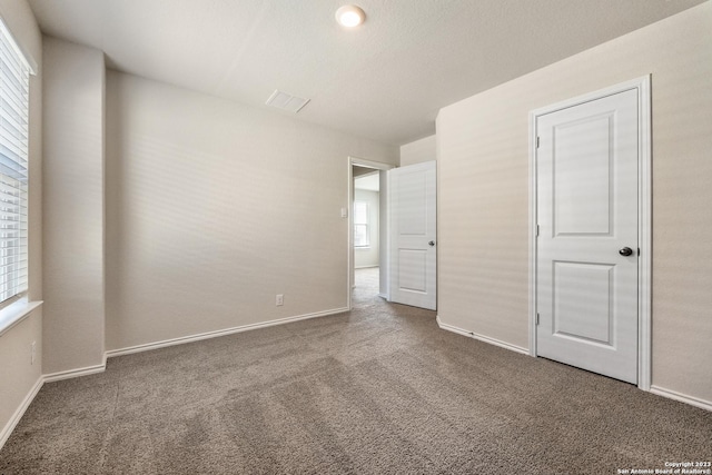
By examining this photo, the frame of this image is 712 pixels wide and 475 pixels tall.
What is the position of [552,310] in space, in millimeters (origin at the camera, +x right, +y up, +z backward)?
(1624, -607, -2457)

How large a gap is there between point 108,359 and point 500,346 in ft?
11.3

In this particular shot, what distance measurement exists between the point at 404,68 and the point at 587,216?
1863 millimetres

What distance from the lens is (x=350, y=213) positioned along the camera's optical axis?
13.5ft

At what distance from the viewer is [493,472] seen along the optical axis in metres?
1.33

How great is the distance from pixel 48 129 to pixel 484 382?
3.58m

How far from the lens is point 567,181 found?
2361mm

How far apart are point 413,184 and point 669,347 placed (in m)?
2.99

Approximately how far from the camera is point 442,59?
7.74 feet

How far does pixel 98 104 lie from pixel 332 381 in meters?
2.73

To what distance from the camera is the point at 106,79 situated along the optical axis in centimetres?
252

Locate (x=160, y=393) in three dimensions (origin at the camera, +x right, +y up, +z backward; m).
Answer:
(-1.31, -1.05, -2.00)

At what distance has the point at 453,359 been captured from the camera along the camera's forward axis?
2512 mm

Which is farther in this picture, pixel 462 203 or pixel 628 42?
pixel 462 203

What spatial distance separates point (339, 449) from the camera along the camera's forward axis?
1.47 m

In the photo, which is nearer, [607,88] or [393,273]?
[607,88]

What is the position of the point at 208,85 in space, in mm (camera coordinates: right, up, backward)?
(-1387, 1434, -2795)

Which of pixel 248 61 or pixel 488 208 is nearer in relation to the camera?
pixel 248 61

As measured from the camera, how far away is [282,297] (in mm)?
3510

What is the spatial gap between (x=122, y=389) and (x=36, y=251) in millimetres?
1093

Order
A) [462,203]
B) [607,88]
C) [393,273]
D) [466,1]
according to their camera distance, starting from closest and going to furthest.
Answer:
[466,1] → [607,88] → [462,203] → [393,273]

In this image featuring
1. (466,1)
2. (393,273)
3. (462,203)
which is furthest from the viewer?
(393,273)

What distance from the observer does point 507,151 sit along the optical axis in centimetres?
272
